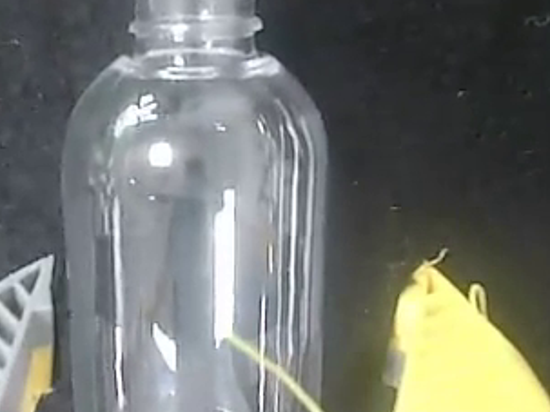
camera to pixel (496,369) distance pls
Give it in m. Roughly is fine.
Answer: 0.11 metres
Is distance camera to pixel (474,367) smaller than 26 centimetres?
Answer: yep
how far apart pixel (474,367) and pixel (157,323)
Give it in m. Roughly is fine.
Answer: 0.04 metres
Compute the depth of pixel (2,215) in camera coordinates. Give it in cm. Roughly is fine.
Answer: 15 centimetres
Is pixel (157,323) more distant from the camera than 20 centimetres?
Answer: nope
